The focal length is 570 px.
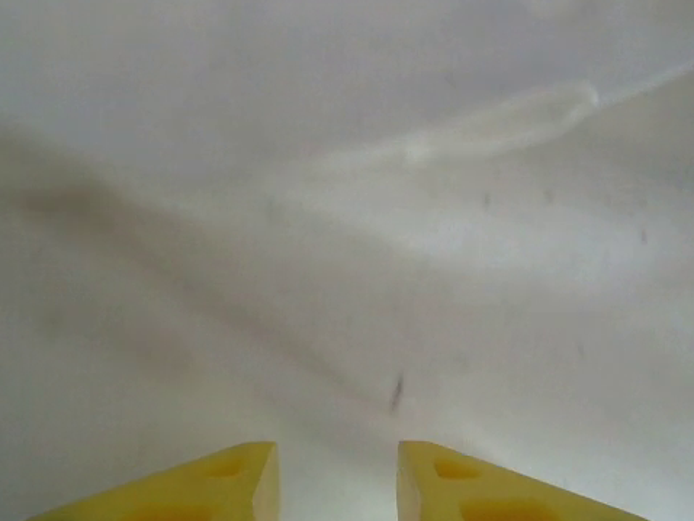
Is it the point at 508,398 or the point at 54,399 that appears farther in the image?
the point at 508,398

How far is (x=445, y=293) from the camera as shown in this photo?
0.137 m

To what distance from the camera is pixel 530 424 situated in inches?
5.55

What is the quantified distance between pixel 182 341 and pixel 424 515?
2.85 inches

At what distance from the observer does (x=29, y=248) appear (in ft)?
0.386

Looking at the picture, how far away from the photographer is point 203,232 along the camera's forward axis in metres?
0.121

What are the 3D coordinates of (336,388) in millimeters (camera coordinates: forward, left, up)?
(129, 3, -29)

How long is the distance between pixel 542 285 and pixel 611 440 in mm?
45

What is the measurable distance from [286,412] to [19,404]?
0.185 feet

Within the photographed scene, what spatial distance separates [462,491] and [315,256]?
0.065 metres

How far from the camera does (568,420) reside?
144 mm

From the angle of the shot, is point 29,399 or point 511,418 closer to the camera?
point 29,399

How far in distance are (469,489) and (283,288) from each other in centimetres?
6.4

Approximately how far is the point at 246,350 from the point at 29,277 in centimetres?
4.8

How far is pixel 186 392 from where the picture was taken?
0.125m

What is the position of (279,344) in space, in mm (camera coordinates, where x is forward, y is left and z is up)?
(127, 15, -19)

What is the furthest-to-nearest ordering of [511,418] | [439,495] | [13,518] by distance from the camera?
[511,418]
[13,518]
[439,495]

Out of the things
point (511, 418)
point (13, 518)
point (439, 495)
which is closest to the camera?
point (439, 495)

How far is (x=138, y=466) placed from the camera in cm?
12.3

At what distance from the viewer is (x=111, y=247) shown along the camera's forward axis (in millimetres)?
120

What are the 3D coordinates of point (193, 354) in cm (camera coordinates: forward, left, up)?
(12.5, 3.4, -2.1)

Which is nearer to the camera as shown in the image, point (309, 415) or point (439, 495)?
point (439, 495)

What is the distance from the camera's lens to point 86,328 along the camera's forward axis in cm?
12.0
